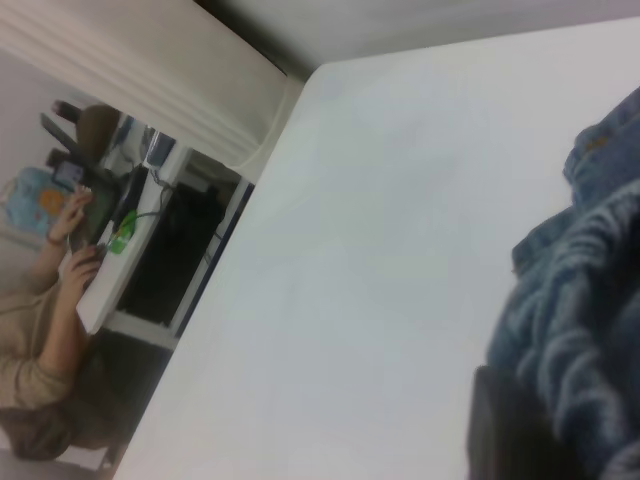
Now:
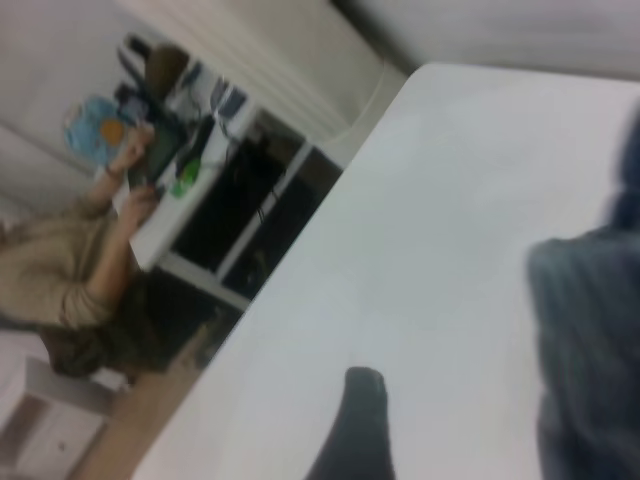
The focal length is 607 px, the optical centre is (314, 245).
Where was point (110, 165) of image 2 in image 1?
[50, 234]
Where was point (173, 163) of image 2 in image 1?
[111, 220]
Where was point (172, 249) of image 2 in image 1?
[118, 307]
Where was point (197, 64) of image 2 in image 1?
[127, 121]
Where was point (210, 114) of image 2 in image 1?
[140, 164]
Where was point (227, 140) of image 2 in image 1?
[160, 187]
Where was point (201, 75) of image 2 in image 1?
[131, 129]
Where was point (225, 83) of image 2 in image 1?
[151, 131]
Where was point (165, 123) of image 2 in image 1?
[101, 182]
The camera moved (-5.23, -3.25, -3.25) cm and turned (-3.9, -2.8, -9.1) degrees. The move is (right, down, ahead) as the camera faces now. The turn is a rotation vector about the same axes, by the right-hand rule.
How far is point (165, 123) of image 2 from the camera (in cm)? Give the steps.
Match in image 1: (101, 182)
Lens distortion: small
Corrected for the turn = (101, 182) rotated by (3.9, 2.8, 9.1) degrees = (147, 111)
Disparity in x = 147 - 165 = -18 px
Pixels from centre = 147 - 314 = -167 px
Depth = (focal length * move right - pixels from centre * move ahead) / disparity = (607 * (-5.23) - (-167) * (-3.25)) / (-18) = (-3174.61 - 542.75) / (-18) = -3717.36 / (-18) = 206.5 cm
